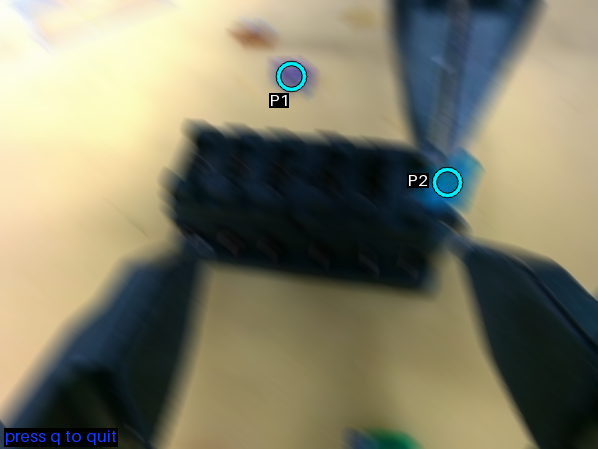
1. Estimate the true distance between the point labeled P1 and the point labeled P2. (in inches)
4.7
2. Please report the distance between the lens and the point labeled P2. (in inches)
4.0
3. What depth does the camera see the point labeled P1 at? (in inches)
7.6
